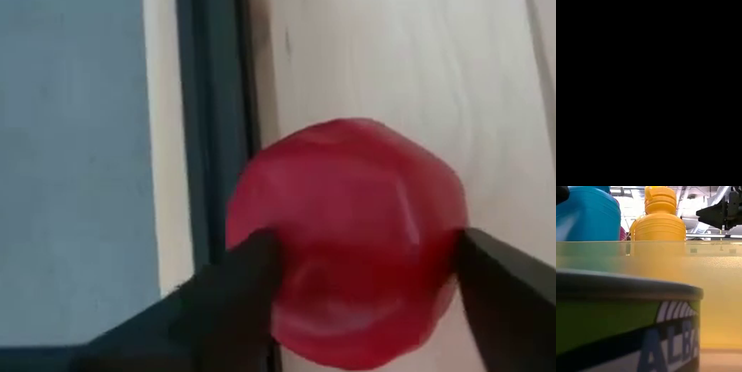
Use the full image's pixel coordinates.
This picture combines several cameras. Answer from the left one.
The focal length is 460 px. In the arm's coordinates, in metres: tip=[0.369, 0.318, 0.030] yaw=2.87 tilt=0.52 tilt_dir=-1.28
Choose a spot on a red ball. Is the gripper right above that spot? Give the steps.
Red ball: pixel (345, 242)
Going straight down, the gripper lands at: (372, 240)
Gap right in the image ≈ -0.001 m
Gap up in the image ≈ 0.002 m
Image right, in the arm's axes = (cos(yaw), sin(yaw)) = (cos(2.87), sin(2.87)) = (-0.963, 0.268)
Image up, in the arm's axes = (-sin(yaw), cos(yaw)) = (-0.268, -0.963)
Move = gap right · image right + gap up · image up = -0.001 · (-0.963, 0.268) + 0.002 · (-0.268, -0.963) = (0.000, -0.002) m
New position = tip + move = (0.369, 0.318) + (0.000, -0.002) = (0.369, 0.316) m
Length of the move = √(0.000² + (-0.002)²) = 0.002 m
Lined up (within 0.02 m)? 0.002 < 0.02, so yes
